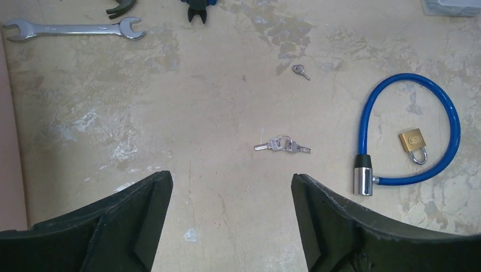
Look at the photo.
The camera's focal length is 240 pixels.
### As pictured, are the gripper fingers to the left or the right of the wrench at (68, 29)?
right

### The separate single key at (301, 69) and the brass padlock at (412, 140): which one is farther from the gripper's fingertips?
brass padlock

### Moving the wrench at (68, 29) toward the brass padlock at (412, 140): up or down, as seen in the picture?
down

